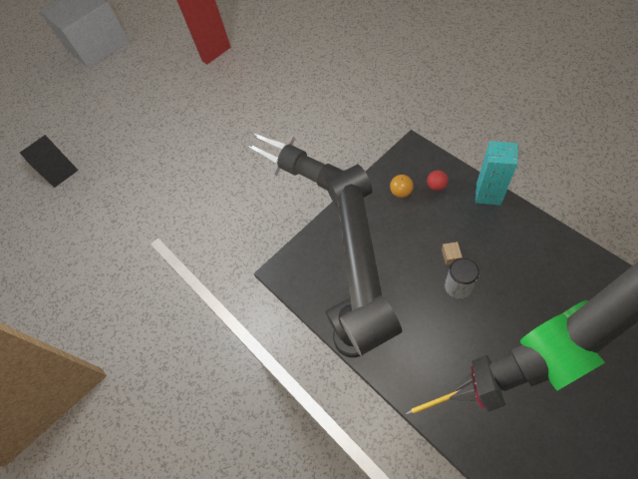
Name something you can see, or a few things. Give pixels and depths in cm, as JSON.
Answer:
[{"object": "block", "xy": [451, 252], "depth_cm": 129.8}, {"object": "can", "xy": [462, 278], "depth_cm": 117.7}, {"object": "box", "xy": [496, 173], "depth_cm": 126.5}]

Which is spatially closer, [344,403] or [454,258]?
[454,258]

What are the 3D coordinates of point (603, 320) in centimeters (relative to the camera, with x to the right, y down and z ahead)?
(45.5, 13.0, 73.8)

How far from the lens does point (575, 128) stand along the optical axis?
2273mm

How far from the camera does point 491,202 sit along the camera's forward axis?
1384 millimetres

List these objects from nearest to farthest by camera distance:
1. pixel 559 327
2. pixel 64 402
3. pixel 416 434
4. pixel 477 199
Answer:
pixel 559 327 → pixel 477 199 → pixel 416 434 → pixel 64 402

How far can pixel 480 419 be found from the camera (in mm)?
1116

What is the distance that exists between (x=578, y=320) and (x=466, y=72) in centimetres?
210.1

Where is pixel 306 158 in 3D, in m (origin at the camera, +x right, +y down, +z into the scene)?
(-0.030, -0.197, 1.119)

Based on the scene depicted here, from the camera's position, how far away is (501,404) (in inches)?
30.09

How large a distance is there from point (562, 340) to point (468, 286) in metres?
0.433

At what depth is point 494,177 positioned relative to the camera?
4.202 ft

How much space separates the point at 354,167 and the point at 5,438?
166.8cm

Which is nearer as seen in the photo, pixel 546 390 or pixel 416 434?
pixel 546 390

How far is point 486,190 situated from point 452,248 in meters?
0.206

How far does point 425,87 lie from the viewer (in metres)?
2.522

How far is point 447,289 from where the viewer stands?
1265mm

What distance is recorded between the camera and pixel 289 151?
1122mm
